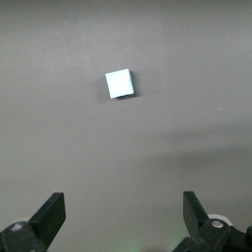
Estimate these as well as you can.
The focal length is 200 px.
Q: Compute the norm of the vector from the spot at pixel (108, 60) to the blue block at (119, 84). [centimetres]
A: About 8.8 cm, straight-line.
Q: What's the depth to the spot at pixel (47, 115) (centimetres)?
A: Estimated at 59.4 cm.
Q: Tell me the distance between the spot at pixel (86, 60) and the spot at pixel (47, 115). [centimetres]
A: approx 19.2 cm
Q: Please tell me the depth of the blue block at (119, 84) as seen from the camera. [centimetres]
A: 51.3 cm, roughly.
